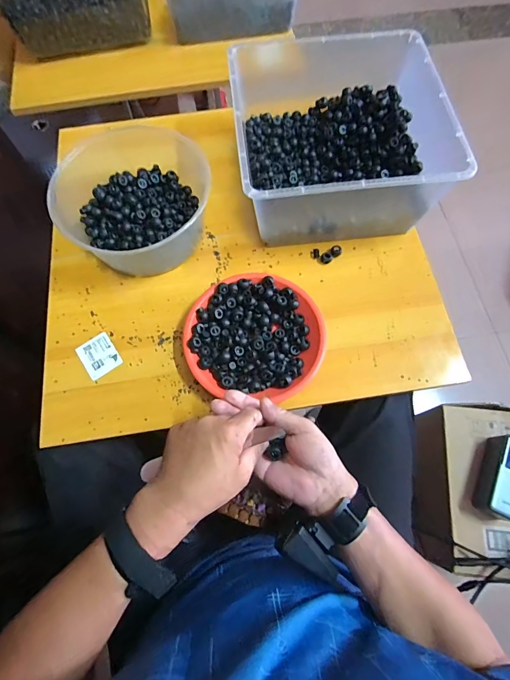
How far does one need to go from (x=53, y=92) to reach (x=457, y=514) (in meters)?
1.115

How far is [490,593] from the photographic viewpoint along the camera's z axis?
84.8cm

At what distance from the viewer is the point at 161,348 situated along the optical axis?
1.760 feet

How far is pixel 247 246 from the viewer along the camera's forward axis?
1.944 feet

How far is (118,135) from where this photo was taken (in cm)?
57.4

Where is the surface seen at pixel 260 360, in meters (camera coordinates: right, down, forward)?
(0.007, 0.028, 0.508)

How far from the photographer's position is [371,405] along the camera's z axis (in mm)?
520

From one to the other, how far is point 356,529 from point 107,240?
51.9cm

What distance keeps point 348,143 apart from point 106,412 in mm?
568

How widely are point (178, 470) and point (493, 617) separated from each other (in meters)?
0.934

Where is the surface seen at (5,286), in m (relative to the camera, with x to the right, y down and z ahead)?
(-0.422, -0.091, 0.618)

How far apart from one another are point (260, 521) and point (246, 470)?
0.942ft

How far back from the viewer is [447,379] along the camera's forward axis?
506 millimetres

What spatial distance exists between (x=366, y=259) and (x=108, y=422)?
0.455 meters

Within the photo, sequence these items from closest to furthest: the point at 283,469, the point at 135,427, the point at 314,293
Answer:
the point at 283,469 → the point at 135,427 → the point at 314,293

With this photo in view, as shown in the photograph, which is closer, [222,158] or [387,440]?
[387,440]

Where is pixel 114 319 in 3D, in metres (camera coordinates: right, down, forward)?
(-0.214, -0.031, 0.554)

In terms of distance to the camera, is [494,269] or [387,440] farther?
[494,269]

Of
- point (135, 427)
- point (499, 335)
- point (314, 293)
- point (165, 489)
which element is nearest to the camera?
point (165, 489)

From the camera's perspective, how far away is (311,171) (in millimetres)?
624

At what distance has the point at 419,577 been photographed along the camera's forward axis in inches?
14.31

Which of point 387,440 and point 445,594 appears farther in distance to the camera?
point 387,440

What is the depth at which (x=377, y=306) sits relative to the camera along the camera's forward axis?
554mm
